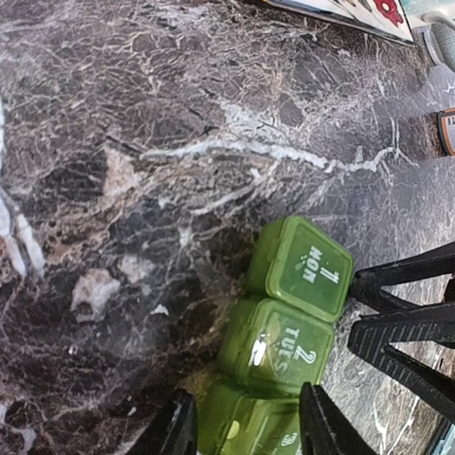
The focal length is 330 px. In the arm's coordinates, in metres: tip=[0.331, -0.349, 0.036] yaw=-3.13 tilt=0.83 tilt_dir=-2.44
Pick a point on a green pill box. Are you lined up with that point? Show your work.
Green pill box: at (300, 267)
Going straight down, the gripper lands at: (249, 401)
Error right in the picture ≈ 0.020 m
Error up in the picture ≈ 0.042 m
Picture right, in the arm's axes = (cos(yaw), sin(yaw)) = (cos(-3.13), sin(-3.13)) = (-1.000, -0.012)
Picture up, in the arm's axes = (-sin(yaw), cos(yaw)) = (0.012, -1.000)
Move = error right · picture right + error up · picture up = 0.020 · (-1.000, -0.012) + 0.042 · (0.012, -1.000) = (-0.019, -0.042) m
Target = tip + move = (0.331, -0.349) + (-0.019, -0.042) = (0.312, -0.391) m
Length of the move = √((-0.019)² + (-0.042)²) = 0.046 m
Lined up (within 0.02 m)? 0.046 ≥ 0.02, so no
